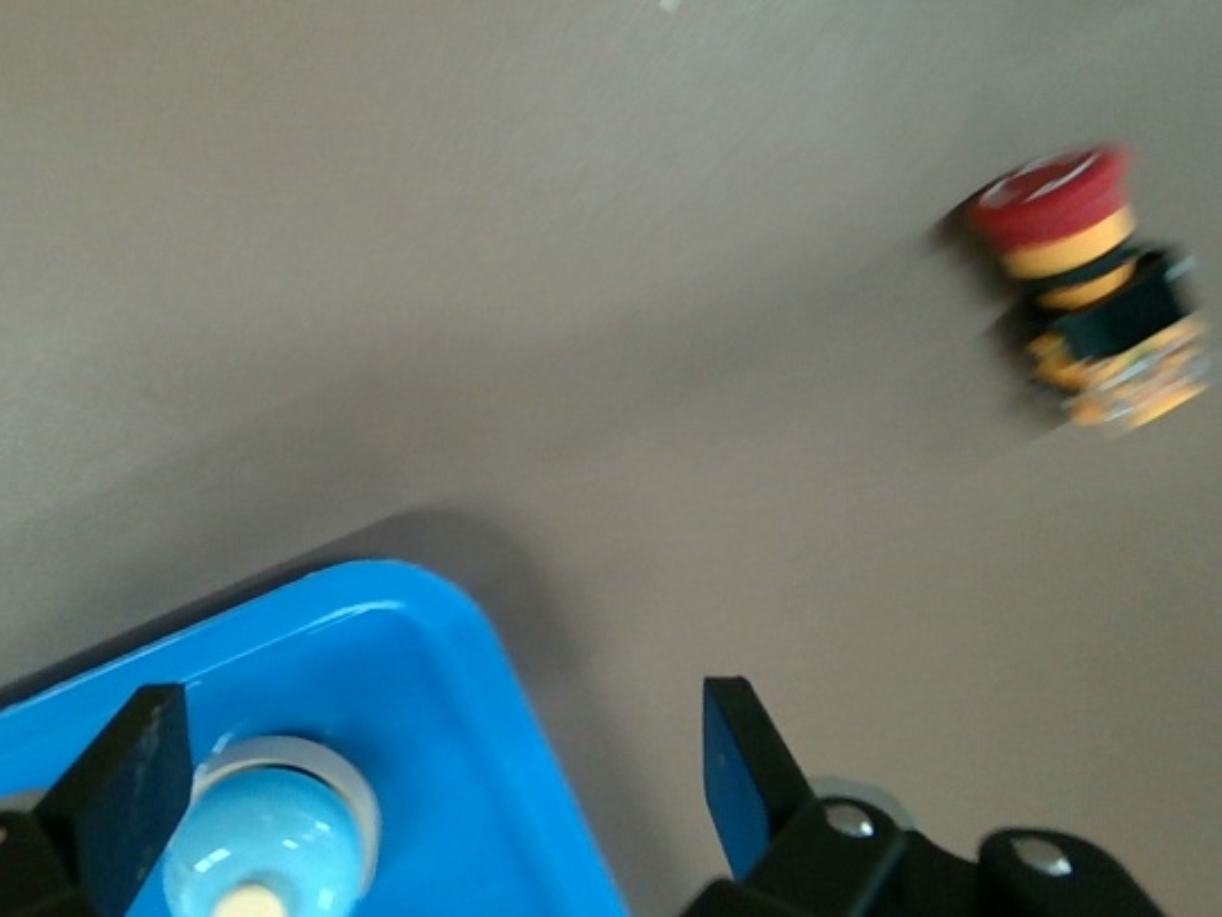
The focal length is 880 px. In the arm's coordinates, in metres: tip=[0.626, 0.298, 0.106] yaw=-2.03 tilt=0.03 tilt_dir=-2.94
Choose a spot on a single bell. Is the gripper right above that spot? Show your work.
Single bell: pixel (261, 845)
Going straight down, the gripper lands at: (458, 520)
Gap right in the image: about -0.056 m
Gap up in the image: about -0.082 m
Image right, in the arm's axes = (cos(yaw), sin(yaw)) = (cos(-2.03), sin(-2.03)) = (-0.443, -0.896)
Image up, in the arm's axes = (-sin(yaw), cos(yaw)) = (0.896, -0.443)
Move = gap right * image right + gap up * image up = -0.056 * (-0.443, -0.896) + (-0.082) * (0.896, -0.443) = (-0.049, 0.087) m
Goal = tip + move = (0.626, 0.298) + (-0.049, 0.087) = (0.577, 0.385) m
Distance to move = sqrt((-0.049)^2 + 0.087^2) = 0.100 m
Lined up (within 0.02 m)? 0.100 >= 0.02, so no
